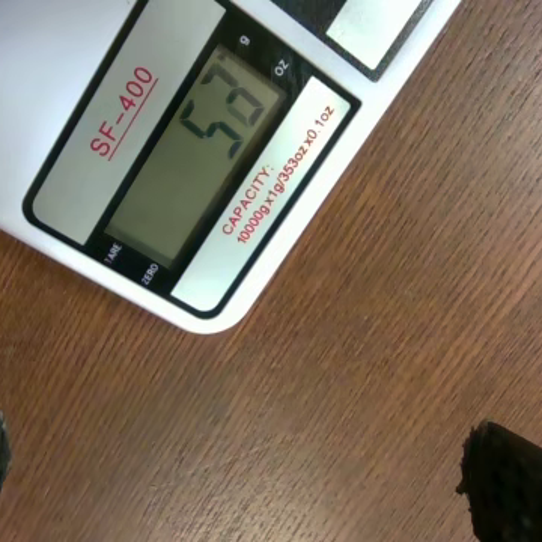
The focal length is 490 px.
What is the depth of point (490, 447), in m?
0.091
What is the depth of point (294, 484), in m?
0.161
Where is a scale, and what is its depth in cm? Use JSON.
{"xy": [142, 128], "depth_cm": 11.5}
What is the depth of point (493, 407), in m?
0.157
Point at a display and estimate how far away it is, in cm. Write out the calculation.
Location: (222, 119)
Opposite edges: (141, 250), (252, 71)
Size in the image = √((252 - 141)² + (250 - 71)²) = 211 px
Physical size ≈ 5.1 cm
Depth = focal length · physical size / size in the image = 490 · 5.1 / 211 = 11.8 cm
